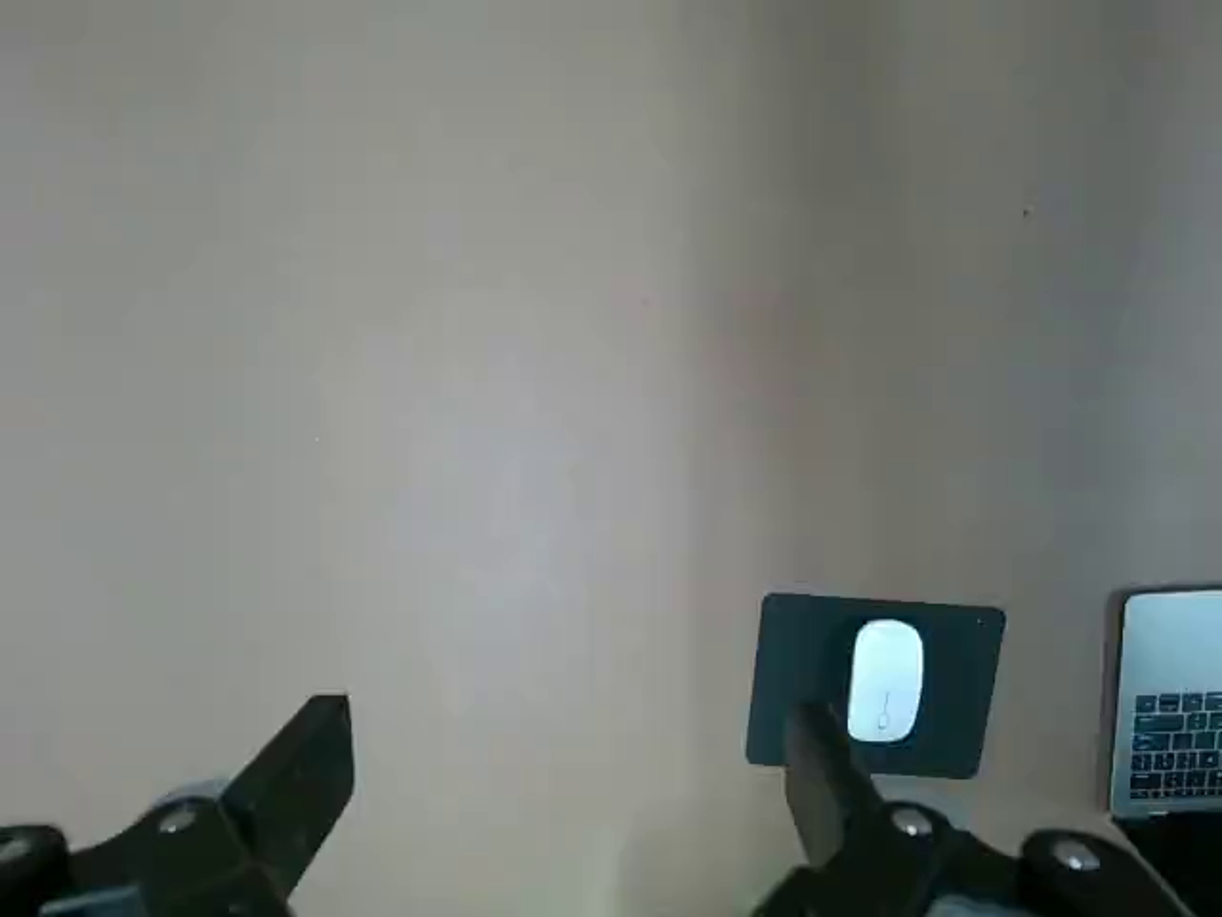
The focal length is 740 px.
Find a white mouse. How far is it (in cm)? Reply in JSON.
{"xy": [888, 654], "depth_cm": 61.5}
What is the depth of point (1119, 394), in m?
0.58
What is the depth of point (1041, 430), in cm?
59.3
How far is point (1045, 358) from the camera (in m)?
0.58
